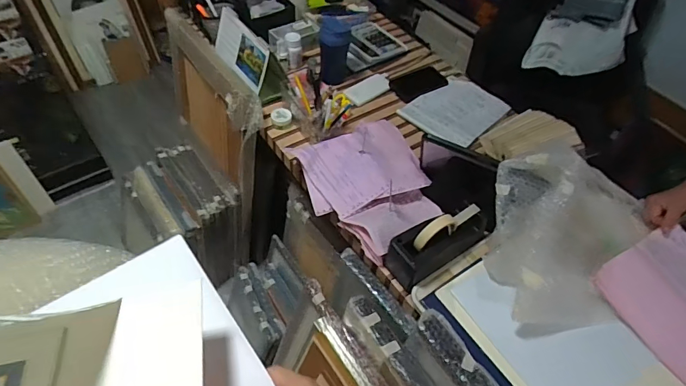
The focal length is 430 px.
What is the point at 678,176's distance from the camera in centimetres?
143.0

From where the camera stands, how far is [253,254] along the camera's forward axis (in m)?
1.520

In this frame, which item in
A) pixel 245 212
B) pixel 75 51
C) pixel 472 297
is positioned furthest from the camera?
pixel 75 51

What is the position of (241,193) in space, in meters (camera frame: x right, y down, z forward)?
(-0.298, 0.001, 1.267)

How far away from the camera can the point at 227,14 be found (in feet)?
3.665

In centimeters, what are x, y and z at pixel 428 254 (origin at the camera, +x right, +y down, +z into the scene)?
(15.5, 11.2, 78.3)

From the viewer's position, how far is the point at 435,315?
71.9 centimetres

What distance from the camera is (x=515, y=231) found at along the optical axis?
29.30 inches

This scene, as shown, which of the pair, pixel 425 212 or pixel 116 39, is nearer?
pixel 425 212

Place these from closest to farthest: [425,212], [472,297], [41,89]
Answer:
[472,297]
[425,212]
[41,89]

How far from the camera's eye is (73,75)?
6.981 feet

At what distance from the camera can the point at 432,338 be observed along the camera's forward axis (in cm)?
69.7

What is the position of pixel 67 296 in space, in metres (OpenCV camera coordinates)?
(-0.309, 0.115, 0.483)

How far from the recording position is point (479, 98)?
1190 mm

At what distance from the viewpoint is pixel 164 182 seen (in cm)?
137.5

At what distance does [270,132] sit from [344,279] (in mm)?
411

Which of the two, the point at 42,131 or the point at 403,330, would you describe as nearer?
the point at 403,330

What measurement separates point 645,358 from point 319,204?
2.137 feet

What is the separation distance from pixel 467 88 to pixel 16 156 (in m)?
1.534

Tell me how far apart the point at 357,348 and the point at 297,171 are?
0.413m

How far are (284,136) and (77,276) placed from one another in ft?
2.054

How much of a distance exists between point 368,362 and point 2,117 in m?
1.622
